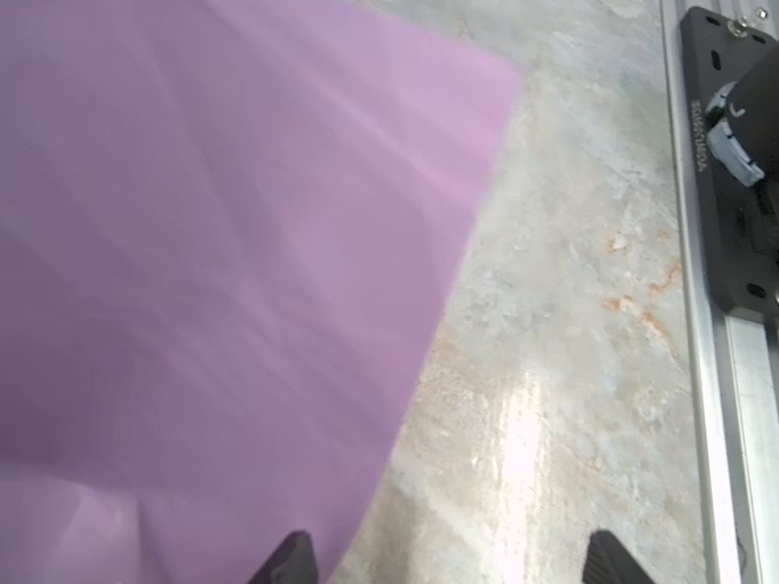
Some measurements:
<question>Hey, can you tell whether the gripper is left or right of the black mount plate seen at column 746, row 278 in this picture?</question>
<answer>left</answer>
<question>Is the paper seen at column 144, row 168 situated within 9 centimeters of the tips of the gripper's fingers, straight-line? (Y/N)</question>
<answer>N</answer>
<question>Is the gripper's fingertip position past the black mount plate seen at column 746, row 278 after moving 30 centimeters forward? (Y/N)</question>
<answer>Y</answer>
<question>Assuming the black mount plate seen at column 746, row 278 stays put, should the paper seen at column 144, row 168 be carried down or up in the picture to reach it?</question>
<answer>down</answer>
